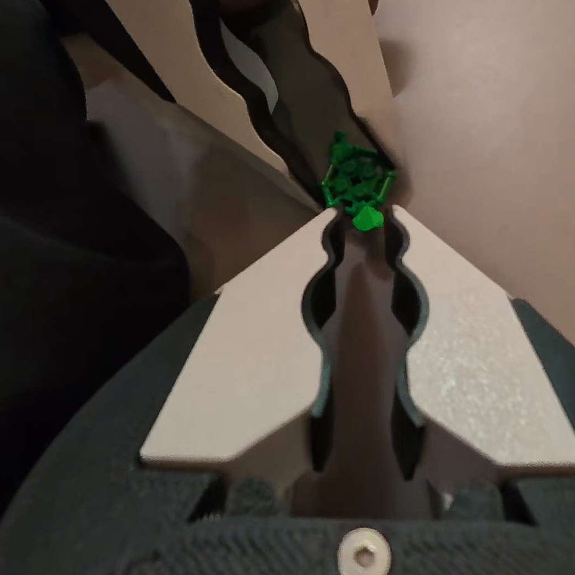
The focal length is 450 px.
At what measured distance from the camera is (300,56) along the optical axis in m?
0.201

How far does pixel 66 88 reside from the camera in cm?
18.7

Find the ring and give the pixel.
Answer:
(353, 176)

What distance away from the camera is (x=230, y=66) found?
15.7cm

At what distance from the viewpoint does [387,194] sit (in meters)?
0.163

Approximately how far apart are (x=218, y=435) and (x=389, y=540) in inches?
1.17

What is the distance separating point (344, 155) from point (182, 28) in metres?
0.067

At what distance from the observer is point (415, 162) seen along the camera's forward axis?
160 millimetres

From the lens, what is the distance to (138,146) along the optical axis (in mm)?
238

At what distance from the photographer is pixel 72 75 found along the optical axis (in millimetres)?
207

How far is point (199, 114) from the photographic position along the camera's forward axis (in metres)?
0.157

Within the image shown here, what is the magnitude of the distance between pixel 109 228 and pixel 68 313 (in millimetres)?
44

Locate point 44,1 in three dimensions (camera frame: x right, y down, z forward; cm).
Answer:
(-13.6, -16.8, 27.5)

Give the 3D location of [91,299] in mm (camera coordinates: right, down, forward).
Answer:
(-55, 2, 147)
